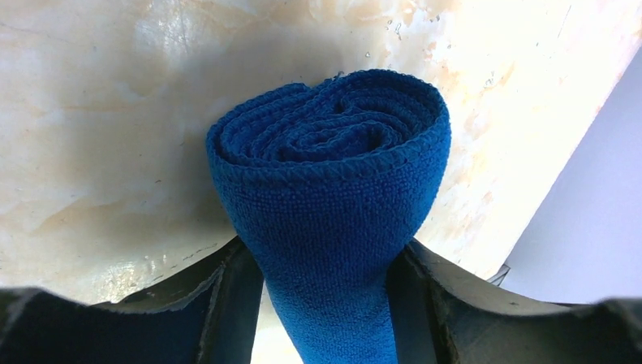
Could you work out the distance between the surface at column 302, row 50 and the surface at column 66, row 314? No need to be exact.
105 millimeters

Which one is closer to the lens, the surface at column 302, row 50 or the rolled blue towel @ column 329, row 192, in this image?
the rolled blue towel @ column 329, row 192

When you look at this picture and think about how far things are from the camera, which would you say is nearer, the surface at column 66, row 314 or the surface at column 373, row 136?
the surface at column 66, row 314

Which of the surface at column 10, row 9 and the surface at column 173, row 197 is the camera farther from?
the surface at column 173, row 197

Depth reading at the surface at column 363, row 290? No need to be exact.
115 millimeters

